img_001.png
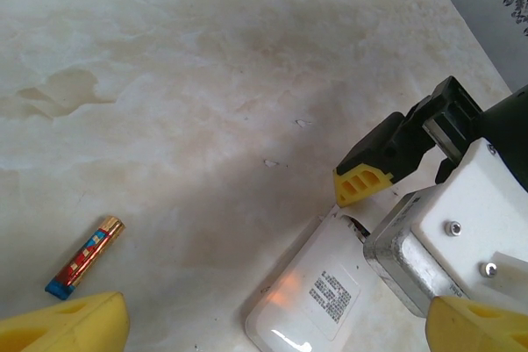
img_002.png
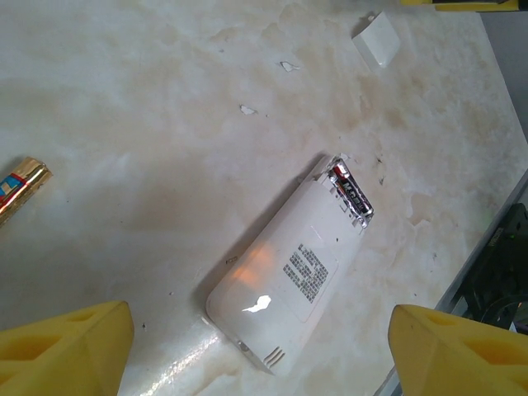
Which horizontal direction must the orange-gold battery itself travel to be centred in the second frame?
right
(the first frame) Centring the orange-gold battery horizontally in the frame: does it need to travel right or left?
right
